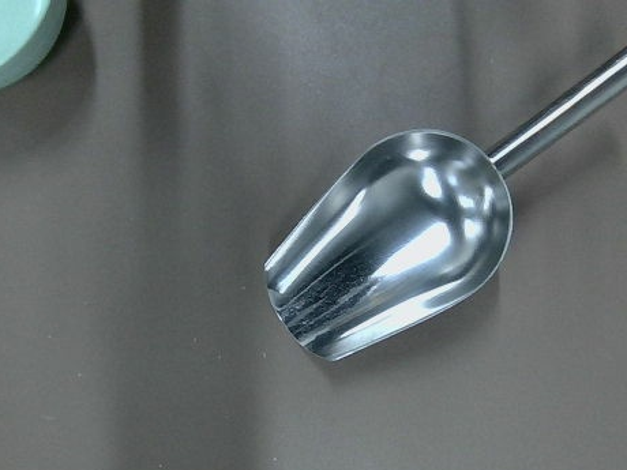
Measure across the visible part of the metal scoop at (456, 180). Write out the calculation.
Real span ~ 7.9 cm
Opposite edges: (408, 132), (510, 234)
Apparent span = sqrt((510 - 408)**2 + (234 - 132)**2) = 144 px
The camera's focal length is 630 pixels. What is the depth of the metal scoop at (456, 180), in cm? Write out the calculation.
Depth = focal length * real span / apparent span = 630 * 7.9 / 144 = 34.6 cm
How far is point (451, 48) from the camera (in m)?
0.385
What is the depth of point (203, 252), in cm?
38.8
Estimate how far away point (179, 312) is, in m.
0.387
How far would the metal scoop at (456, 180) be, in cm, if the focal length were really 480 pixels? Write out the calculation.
Depth = focal length * real span / apparent span = 480 * 7.9 / 144 = 26.3 cm
